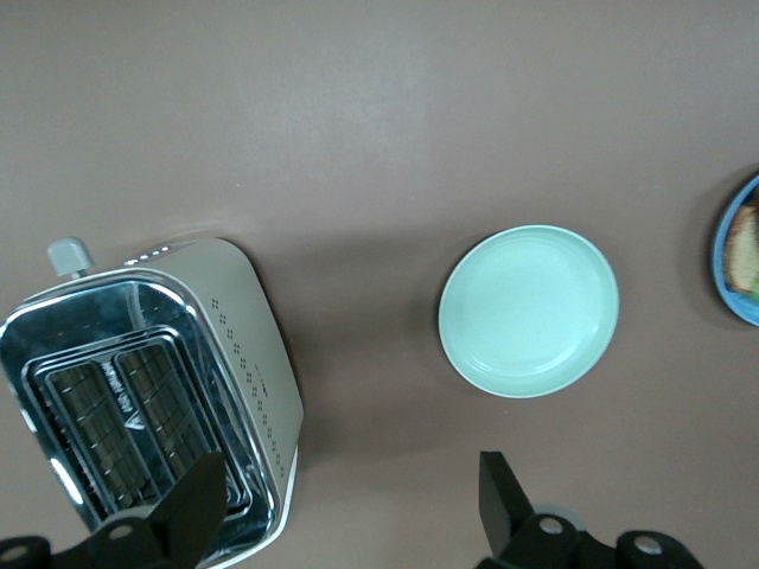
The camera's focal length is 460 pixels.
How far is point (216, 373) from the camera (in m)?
0.330
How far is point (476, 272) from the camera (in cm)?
50.4
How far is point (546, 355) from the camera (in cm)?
53.4
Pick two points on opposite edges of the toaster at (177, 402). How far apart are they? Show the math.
Real size ≈ 24.8 cm
Endpoints: (18, 404), (302, 402)
Apparent size = √((302 − 18)² + (404 − 402)²) = 284 px
